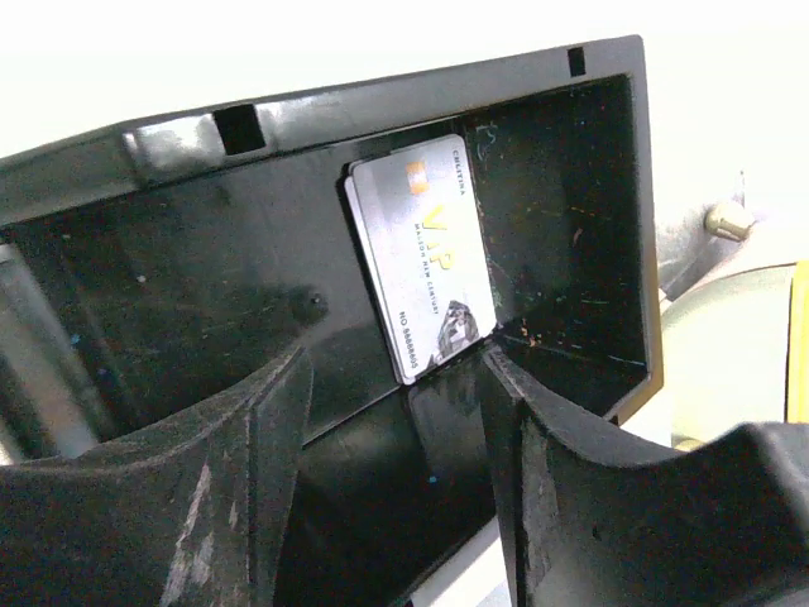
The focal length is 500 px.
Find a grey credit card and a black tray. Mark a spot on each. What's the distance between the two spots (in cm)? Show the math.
Grey credit card: at (417, 253), depth ≈ 19.4 cm
Black tray: at (556, 240), depth ≈ 17.9 cm
Difference in the image plane ≈ 5.0 cm
Depth difference = 19.4 - 17.9 = 1.5 cm
Straight-line distance = √(difference in the image plane² + depth difference²) = √(5.0² + 1.5²) = 5.2 cm
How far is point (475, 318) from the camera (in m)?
0.22
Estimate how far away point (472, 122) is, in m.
0.19
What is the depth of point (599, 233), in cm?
16.5
